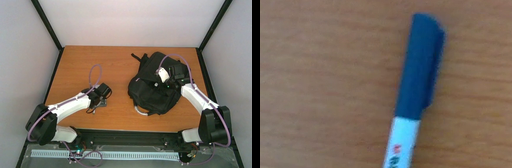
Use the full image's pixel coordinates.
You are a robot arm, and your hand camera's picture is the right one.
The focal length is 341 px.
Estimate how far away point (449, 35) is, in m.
0.141
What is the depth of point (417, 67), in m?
0.133
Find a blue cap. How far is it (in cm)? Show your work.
Position in the image: (425, 63)
Endpoints: (411, 119), (430, 16)
Apparent span = √((430 - 411)² + (119 - 16)²) = 105 px
Physical span ≈ 4.1 cm
Distance from the camera = focal length × physical span / apparent span = 341 × 4.1 / 105 = 13.3 cm
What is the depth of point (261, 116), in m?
0.155
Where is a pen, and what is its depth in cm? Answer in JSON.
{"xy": [409, 127], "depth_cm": 13.4}
